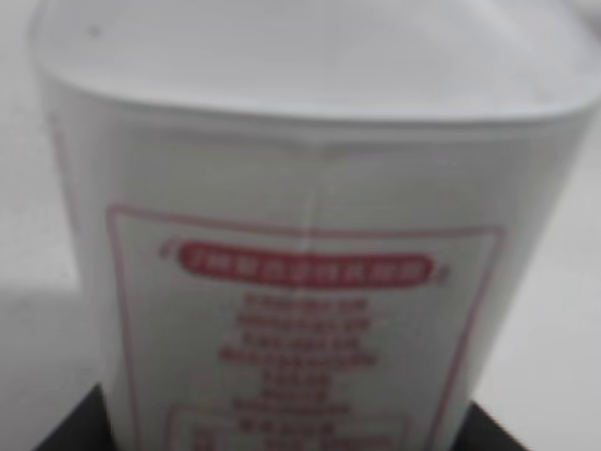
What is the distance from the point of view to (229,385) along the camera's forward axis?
8.1 cm

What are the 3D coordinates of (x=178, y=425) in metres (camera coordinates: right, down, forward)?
(-0.015, 0.025, 0.086)

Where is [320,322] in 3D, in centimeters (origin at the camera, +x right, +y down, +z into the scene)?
(0.2, 1.1, 7.5)

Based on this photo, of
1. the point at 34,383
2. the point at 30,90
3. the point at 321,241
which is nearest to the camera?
the point at 321,241

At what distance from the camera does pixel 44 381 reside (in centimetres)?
12.7

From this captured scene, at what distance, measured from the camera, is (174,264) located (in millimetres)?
73

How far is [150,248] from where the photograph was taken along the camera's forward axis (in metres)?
0.073

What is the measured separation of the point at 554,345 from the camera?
0.153m

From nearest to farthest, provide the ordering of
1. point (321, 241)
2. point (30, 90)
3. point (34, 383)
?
point (321, 241) → point (34, 383) → point (30, 90)

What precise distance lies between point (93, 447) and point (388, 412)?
0.131 feet

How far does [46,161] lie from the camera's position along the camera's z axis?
0.167 m

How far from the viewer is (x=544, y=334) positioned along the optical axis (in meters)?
0.155

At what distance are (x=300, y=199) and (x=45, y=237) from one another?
97 mm

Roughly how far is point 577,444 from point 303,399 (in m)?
0.080

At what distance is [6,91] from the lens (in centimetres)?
18.3

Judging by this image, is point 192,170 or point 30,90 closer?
point 192,170

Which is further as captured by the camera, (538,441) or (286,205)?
(538,441)

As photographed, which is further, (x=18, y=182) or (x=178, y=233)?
(x=18, y=182)

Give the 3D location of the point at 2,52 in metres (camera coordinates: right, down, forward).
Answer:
(-0.086, -0.050, 0.195)

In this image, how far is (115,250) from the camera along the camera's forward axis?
0.247 ft

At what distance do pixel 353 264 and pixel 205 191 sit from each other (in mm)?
17
